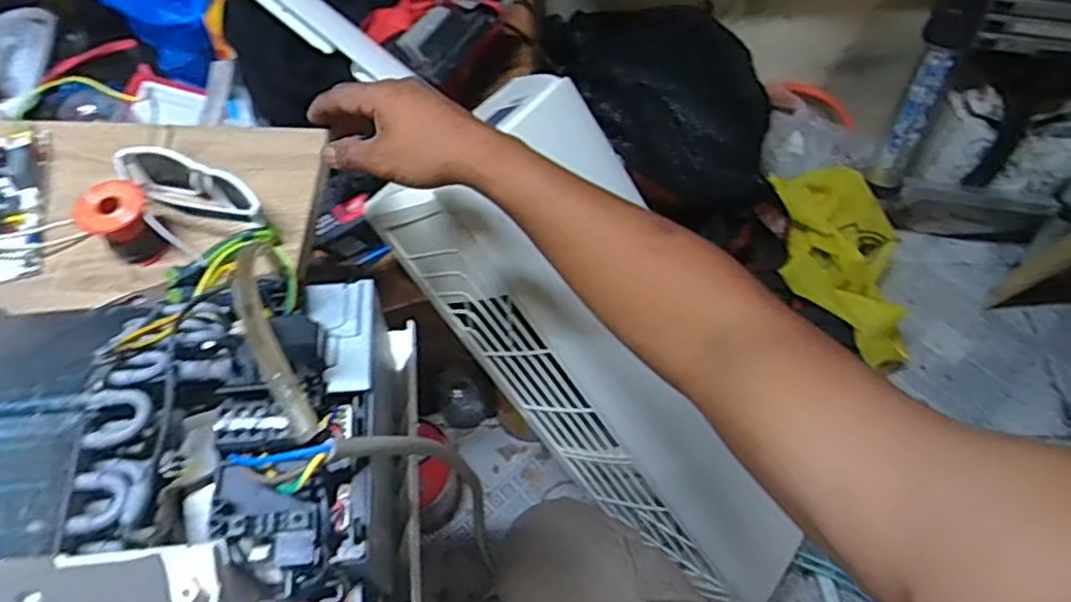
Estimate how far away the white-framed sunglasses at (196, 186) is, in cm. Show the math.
Edge pixels: (111, 159), (266, 220)
Actual size: about 14.7 cm
Apparent size = sqrt((266 - 111)^2 + (220 - 159)^2) = 167 px
Focal length: about 680 px
Distance = focal length * actual size / apparent size = 680 * 14.7 / 167 = 59.9 cm
